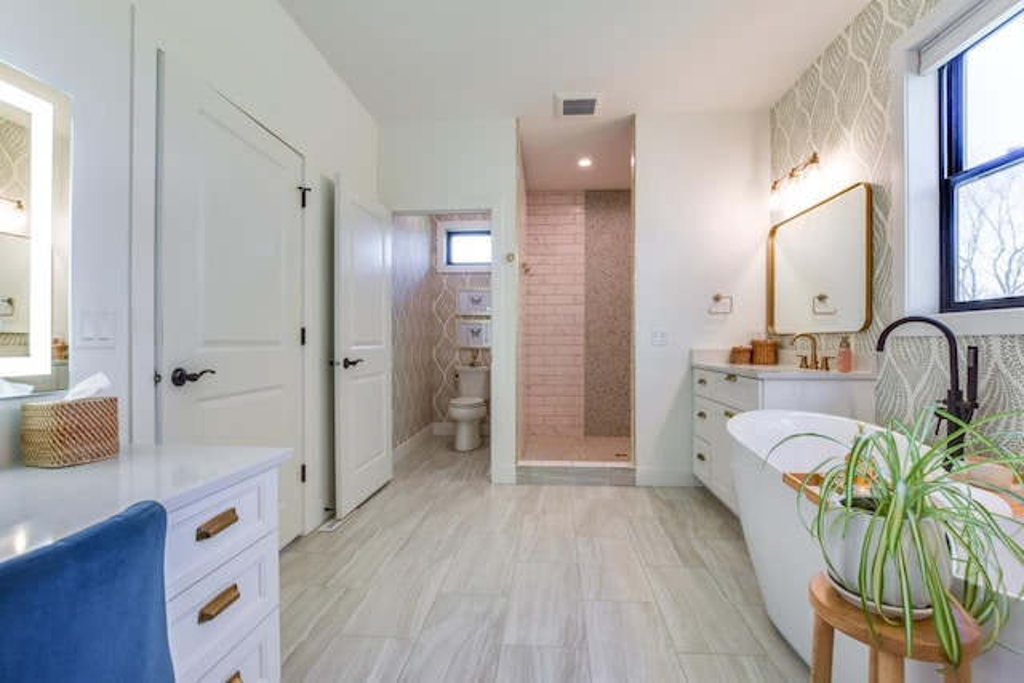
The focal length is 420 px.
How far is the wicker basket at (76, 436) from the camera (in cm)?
97.7
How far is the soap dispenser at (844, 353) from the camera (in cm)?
222.2
